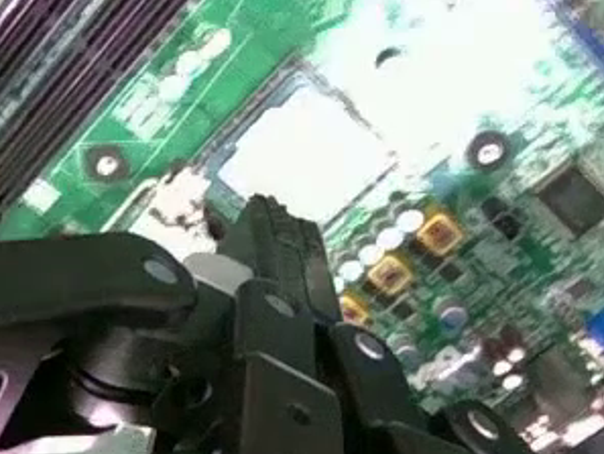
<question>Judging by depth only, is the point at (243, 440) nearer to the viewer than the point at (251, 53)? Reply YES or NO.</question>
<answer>YES</answer>
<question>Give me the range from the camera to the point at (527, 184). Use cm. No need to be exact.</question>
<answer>Its depth is about 24cm.</answer>
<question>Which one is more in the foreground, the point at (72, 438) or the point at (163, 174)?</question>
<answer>The point at (72, 438), I think.</answer>
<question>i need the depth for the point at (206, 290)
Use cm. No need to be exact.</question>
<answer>Maybe 12cm.</answer>
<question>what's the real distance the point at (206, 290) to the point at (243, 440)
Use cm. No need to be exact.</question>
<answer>5cm or so.</answer>
